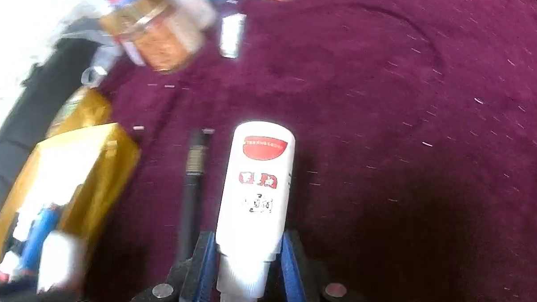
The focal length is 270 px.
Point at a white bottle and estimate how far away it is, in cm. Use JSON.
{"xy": [256, 191], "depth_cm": 11.1}
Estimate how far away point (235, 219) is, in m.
0.11
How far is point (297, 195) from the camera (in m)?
0.15
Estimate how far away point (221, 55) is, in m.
0.29
